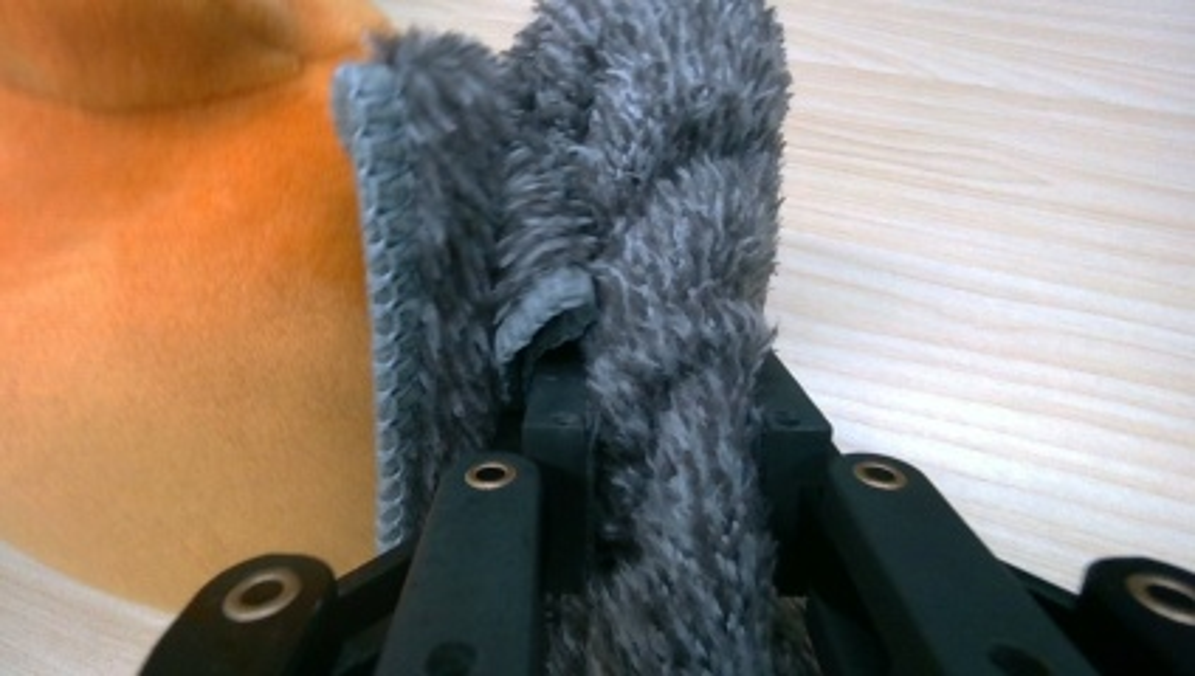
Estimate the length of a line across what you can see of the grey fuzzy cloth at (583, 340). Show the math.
True size: about 5.7 cm
Opposite edges: (376, 348), (771, 333)
Size in the image = sqrt((771 - 376)^2 + (348 - 333)^2) = 395 px
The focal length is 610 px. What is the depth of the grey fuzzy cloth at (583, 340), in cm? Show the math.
Depth = focal length * true size / size in the image = 610 * 5.7 / 395 = 8.8 cm
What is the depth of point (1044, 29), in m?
0.274
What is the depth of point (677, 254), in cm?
8.4
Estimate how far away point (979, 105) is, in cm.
25.3
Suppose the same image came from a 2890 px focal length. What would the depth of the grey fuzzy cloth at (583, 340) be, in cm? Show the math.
Depth = focal length * true size / size in the image = 2890 * 5.7 / 395 = 41.7 cm
